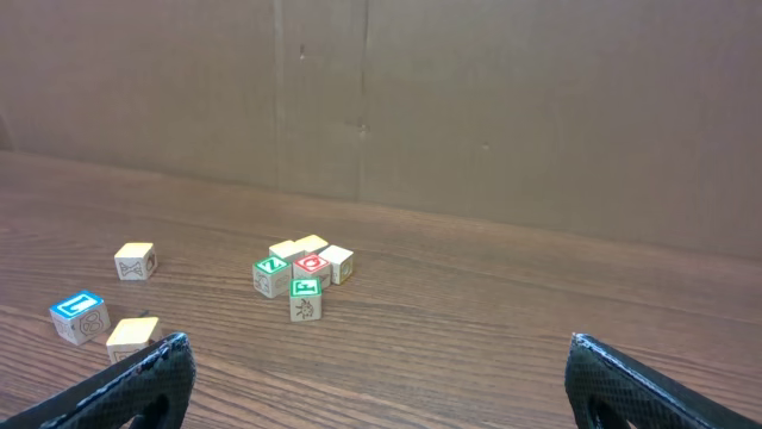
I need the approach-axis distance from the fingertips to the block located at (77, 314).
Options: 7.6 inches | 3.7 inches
7.6 inches
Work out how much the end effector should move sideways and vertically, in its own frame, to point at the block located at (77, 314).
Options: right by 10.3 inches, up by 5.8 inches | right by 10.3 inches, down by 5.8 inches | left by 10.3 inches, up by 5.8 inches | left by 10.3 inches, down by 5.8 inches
left by 10.3 inches, down by 5.8 inches
